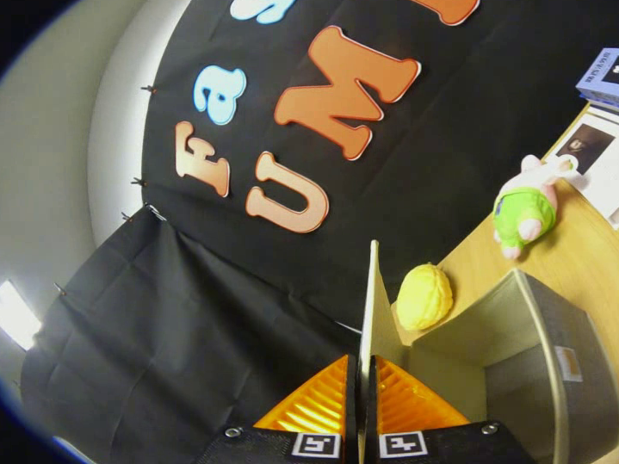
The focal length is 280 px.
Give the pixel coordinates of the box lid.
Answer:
(370, 306)

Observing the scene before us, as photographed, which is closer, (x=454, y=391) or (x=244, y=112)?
(x=454, y=391)

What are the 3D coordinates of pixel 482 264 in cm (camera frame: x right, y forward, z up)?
(39.2, 55.4, -8.6)

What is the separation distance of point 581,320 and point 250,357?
102.6cm

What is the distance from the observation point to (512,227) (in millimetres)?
374

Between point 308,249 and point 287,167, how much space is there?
0.351 metres

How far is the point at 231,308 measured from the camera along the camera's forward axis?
1084 millimetres

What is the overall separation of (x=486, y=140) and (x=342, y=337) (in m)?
0.966

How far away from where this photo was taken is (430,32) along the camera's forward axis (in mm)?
468

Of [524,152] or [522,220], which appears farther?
[524,152]

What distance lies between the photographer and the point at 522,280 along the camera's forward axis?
19.7cm

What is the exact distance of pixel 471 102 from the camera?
0.539 metres

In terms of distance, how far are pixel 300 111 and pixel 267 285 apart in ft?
2.546

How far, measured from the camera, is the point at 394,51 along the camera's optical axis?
1.761 feet

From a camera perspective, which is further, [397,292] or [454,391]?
[397,292]

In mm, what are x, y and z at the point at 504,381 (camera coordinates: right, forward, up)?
(251, 261, -237)

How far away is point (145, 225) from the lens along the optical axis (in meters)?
1.223

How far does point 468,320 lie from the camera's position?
271 millimetres
